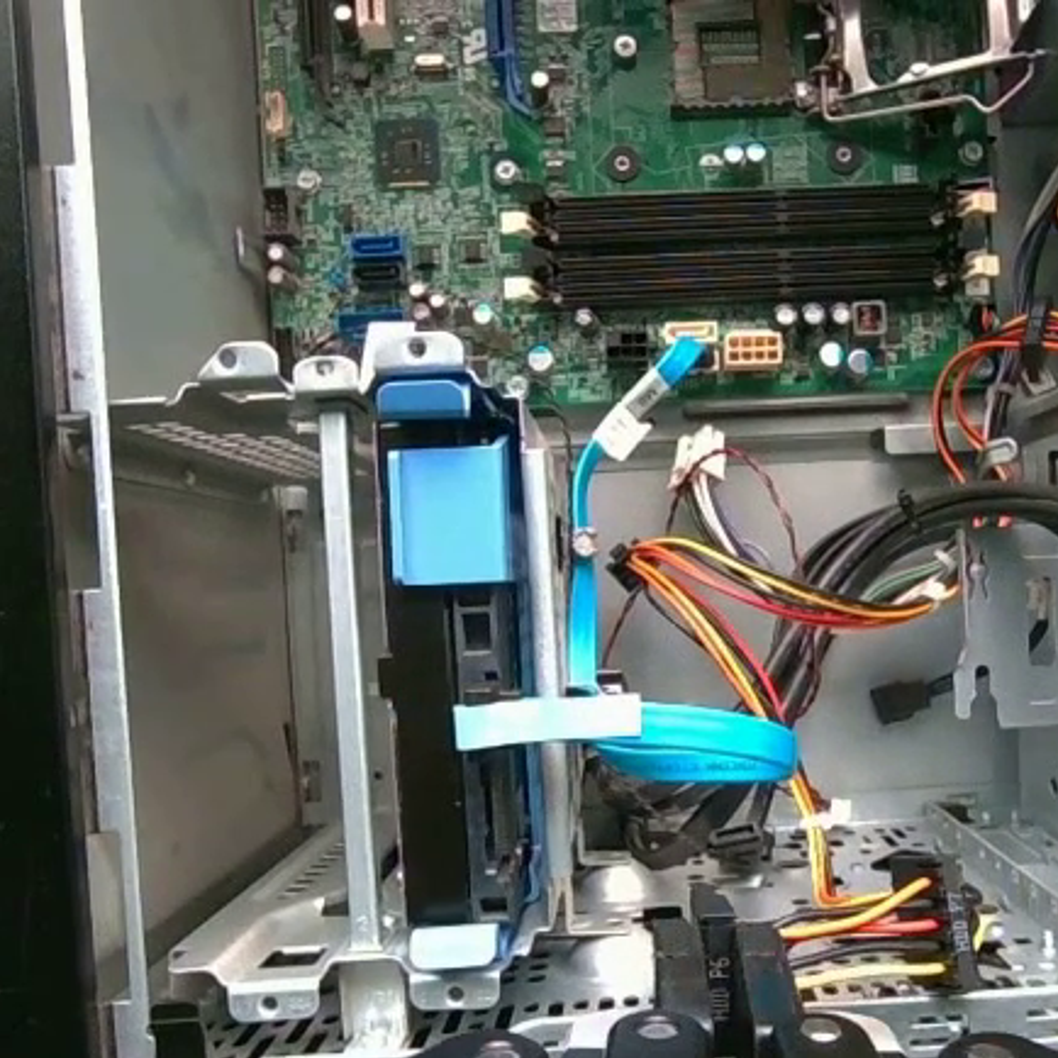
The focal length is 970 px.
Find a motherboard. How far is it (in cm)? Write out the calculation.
Location: (571, 184)
Edge pixels: (266, 202), (973, 202)
Apparent span = 973 - 266 = 707 px
Physical span: about 23.1 cm
Depth = focal length * physical span / apparent span = 970 * 23.1 / 707 = 31.7 cm
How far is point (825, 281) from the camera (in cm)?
32.0
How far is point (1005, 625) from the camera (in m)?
0.289
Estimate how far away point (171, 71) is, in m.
0.267
